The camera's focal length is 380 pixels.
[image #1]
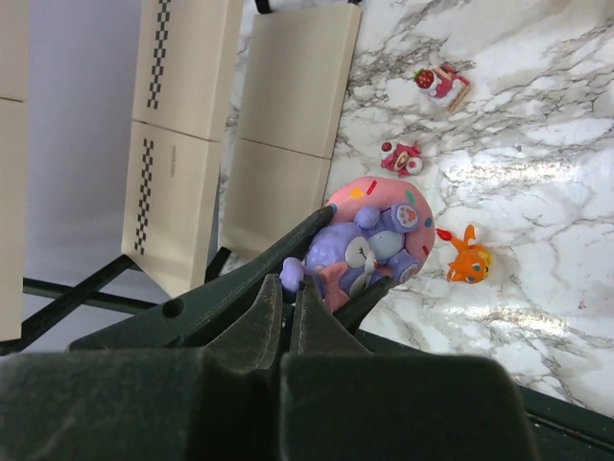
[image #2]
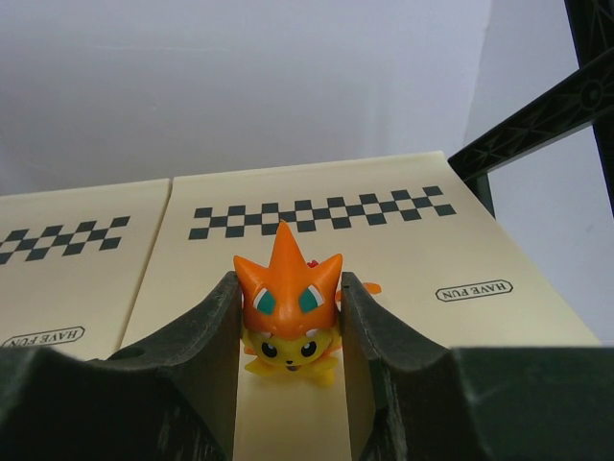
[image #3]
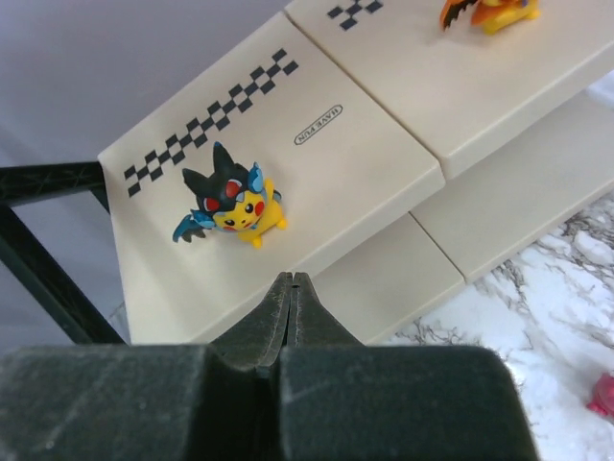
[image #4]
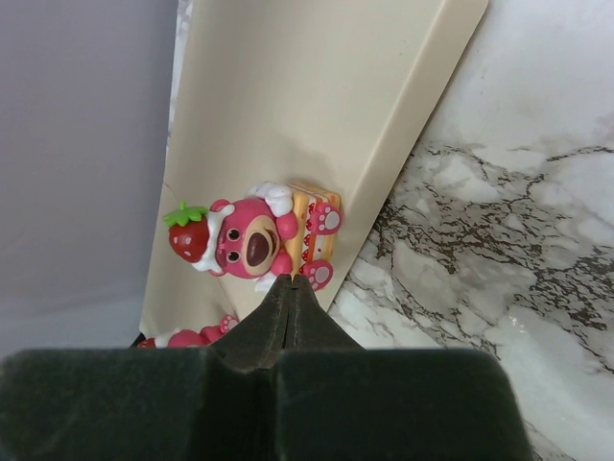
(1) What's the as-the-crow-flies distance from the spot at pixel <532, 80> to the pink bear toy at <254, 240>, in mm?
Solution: 121
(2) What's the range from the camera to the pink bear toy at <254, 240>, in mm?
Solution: 158
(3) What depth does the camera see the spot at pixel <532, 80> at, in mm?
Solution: 134
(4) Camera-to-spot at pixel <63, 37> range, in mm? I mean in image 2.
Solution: 355
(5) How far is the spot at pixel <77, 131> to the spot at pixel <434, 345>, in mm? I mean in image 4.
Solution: 435
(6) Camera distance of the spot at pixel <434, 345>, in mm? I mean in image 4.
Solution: 173
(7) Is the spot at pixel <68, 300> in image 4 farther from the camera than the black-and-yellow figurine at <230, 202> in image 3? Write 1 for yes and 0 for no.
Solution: 1
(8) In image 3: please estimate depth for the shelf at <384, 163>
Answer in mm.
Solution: 229
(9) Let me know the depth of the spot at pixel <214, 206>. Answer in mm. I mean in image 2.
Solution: 284
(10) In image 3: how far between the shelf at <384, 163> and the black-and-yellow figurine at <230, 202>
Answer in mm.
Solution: 95
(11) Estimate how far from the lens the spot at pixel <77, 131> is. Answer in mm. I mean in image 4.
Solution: 419
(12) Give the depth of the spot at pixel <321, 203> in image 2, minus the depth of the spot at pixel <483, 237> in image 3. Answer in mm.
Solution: -106
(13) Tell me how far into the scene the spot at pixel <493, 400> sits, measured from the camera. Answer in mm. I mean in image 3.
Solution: 31
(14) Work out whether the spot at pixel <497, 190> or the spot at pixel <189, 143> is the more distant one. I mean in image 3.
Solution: spot at pixel <497, 190>
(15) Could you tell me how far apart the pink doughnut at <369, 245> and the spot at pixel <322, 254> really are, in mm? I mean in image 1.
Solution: 26
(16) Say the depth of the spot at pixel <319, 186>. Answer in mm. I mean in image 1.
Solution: 624
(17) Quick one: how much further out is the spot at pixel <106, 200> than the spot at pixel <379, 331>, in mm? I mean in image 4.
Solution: 271
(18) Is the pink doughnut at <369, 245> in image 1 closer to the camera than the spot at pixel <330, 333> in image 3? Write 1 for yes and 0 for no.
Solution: 0
